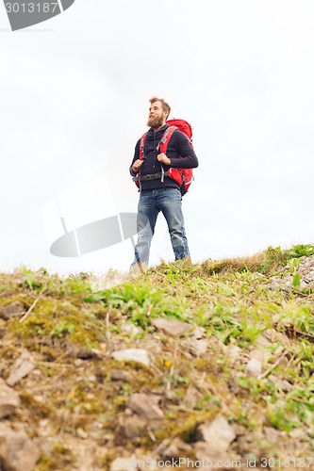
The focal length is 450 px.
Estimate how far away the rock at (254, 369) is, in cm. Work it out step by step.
Edges: (254, 358), (254, 377)
Real size ≈ 15.4 cm
Apparent size = 377 − 358 = 19 px
Distance = focal length × real size / apparent size = 450 × 15.4 / 19 = 364.7 cm
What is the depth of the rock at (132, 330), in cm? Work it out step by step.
Edges: (121, 324), (140, 334)
Real size ≈ 17.2 cm
Apparent size = √((140 − 121)² + (334 − 324)²) = 21 px
Distance = focal length × real size / apparent size = 450 × 17.2 / 21 = 368.6 cm
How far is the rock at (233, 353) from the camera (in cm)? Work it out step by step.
Edges: (233, 345), (233, 363)
Real size ≈ 15.6 cm
Apparent size = 363 − 345 = 18 px
Distance = focal length × real size / apparent size = 450 × 15.6 / 18 = 390.0 cm
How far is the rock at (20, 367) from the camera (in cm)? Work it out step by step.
Edges: (31, 356), (7, 384)
Real size ≈ 25.4 cm
Apparent size = √((31 − 7)² + (384 − 356)²) = 37 px
Distance = focal length × real size / apparent size = 450 × 25.4 / 37 = 308.9 cm
